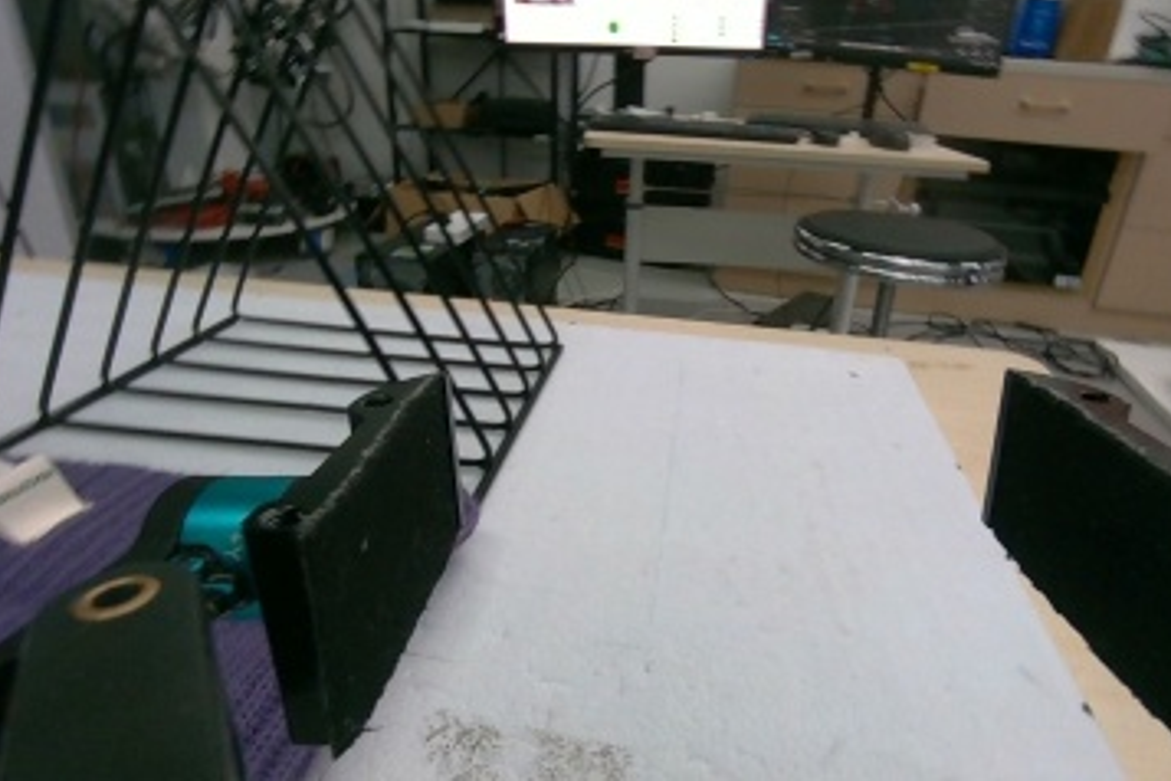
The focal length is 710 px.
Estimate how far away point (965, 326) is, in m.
2.396
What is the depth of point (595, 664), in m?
0.196
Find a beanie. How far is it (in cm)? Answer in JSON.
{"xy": [37, 536], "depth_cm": 20.1}
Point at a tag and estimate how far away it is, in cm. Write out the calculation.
Pixel: (4, 493)
Edges: (11, 543), (23, 461)
Span in pixels = √((23 − 11)² + (543 − 461)²) = 83 px
Real span ≈ 2.3 cm
Depth = focal length × real span / span in pixels = 710 × 2.3 / 83 = 19.7 cm
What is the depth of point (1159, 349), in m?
2.237
